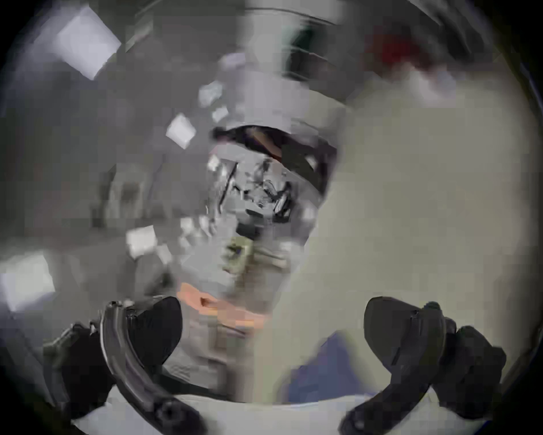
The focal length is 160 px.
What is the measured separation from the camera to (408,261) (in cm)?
31.0

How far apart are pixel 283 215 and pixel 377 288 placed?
3.53 m

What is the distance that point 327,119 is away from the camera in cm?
271.0

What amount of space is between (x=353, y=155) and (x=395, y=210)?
51.6 centimetres

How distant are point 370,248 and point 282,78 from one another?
2.85 meters

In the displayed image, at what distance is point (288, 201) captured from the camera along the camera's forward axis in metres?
3.86

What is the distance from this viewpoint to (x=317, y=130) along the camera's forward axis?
3.20 m

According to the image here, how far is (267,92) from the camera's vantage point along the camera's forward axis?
2.50 meters

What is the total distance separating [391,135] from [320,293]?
2.413 feet

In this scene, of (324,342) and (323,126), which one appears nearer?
(324,342)

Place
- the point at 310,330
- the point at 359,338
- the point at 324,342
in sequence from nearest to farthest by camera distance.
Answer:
the point at 359,338
the point at 324,342
the point at 310,330

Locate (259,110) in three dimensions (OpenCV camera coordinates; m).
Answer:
(-0.279, -2.428, 3.178)

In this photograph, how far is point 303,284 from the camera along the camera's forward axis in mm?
841

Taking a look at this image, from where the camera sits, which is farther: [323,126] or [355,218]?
[323,126]

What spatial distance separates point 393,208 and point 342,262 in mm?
293

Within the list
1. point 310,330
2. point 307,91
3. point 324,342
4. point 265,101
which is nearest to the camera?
point 324,342

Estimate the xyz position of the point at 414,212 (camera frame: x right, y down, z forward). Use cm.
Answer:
(39.4, -1.4, 33.6)

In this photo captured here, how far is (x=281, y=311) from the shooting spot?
0.93 metres

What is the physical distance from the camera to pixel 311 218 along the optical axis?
8.506ft

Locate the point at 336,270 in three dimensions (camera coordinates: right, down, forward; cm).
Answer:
(26.8, 22.0, 62.0)

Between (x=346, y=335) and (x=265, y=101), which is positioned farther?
(x=265, y=101)

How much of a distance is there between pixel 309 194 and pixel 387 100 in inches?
102.84

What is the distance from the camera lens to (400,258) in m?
0.34
